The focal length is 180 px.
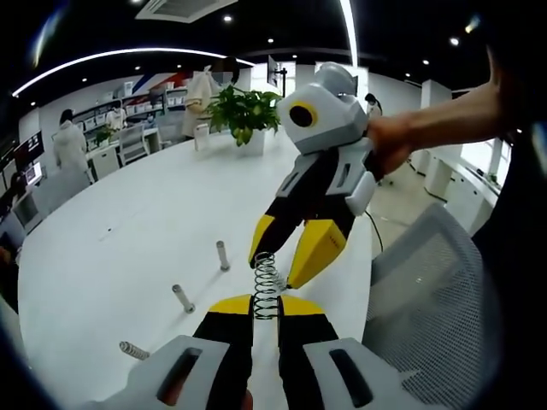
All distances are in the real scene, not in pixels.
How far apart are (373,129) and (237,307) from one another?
199 mm

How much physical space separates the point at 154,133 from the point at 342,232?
10.786 ft

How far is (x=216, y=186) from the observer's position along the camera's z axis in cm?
53.3

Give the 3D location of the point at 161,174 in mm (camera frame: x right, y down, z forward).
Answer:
(-435, -158, 629)

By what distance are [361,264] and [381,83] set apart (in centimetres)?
576.6

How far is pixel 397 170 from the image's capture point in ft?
10.72

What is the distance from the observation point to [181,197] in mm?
476

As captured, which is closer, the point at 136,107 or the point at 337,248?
the point at 337,248

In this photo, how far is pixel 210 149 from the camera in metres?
0.90

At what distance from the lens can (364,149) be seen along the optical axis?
127 millimetres

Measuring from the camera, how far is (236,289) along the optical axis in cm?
25.3

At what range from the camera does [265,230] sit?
0.15m

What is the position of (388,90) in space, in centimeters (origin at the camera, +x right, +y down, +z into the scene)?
(340.3, -347.6, 336.5)

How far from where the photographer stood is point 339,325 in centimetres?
20.0

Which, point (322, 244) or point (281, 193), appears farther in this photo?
point (281, 193)

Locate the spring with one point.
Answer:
(267, 285)

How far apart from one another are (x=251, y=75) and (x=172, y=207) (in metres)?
6.36

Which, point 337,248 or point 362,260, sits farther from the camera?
point 362,260
